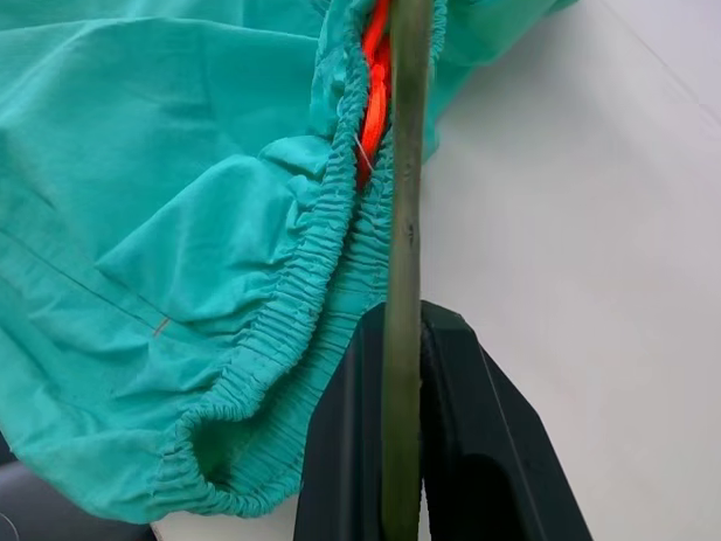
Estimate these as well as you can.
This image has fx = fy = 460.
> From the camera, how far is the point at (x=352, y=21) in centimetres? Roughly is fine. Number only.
10
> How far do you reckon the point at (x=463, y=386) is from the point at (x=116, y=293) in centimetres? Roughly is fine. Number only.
10
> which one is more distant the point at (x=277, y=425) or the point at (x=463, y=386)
point at (x=277, y=425)
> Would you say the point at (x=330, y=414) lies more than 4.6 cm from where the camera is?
Yep.
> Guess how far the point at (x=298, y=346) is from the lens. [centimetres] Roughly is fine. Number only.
10
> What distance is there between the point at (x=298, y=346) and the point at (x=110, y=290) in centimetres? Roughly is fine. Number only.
6
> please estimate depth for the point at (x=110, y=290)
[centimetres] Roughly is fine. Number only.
12
